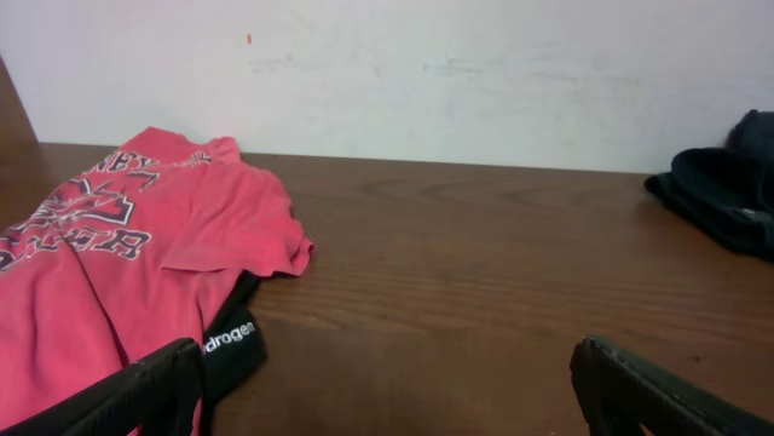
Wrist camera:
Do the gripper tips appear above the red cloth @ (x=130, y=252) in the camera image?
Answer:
No.
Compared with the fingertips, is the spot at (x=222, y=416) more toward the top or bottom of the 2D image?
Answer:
The spot at (x=222, y=416) is closer to the bottom edge than the fingertips.
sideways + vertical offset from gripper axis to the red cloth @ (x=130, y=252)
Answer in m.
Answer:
Move the gripper 0.226 m to the left and 0.103 m down.
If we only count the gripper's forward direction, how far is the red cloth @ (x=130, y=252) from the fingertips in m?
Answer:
That'd be 0.219 m.
